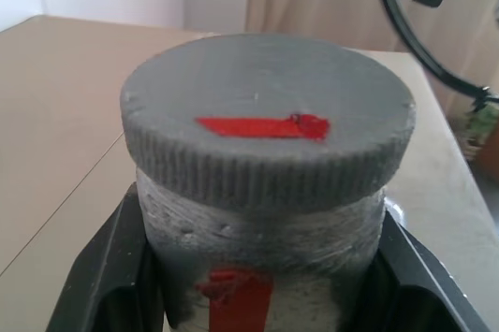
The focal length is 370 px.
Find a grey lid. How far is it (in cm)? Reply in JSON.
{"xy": [165, 81], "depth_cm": 6.3}
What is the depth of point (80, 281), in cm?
6.0
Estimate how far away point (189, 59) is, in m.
0.069
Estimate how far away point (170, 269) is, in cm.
6.4
